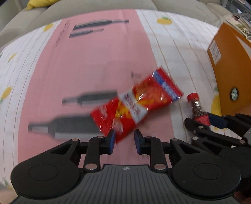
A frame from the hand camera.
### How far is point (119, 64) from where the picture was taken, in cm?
Depth: 21.9 centimetres.

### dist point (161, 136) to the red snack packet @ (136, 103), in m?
Straight line: 0.063 metres.

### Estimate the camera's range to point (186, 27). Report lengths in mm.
Depth: 301 millimetres.

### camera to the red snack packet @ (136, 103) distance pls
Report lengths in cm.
16.7 centimetres from the camera.

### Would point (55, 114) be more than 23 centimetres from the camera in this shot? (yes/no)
no

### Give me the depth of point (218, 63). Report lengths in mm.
Close to 198 millimetres.

